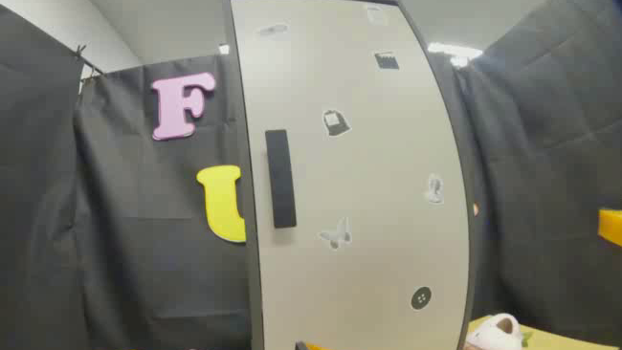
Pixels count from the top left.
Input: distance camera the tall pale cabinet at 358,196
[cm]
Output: 48.2
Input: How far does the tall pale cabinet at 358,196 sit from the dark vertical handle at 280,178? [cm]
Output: 12.8
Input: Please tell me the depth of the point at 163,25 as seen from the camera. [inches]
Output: 101.9
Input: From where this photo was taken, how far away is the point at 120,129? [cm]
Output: 111.3
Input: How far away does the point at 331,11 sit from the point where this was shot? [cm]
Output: 58.2
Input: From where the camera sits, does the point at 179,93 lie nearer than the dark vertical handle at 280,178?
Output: No
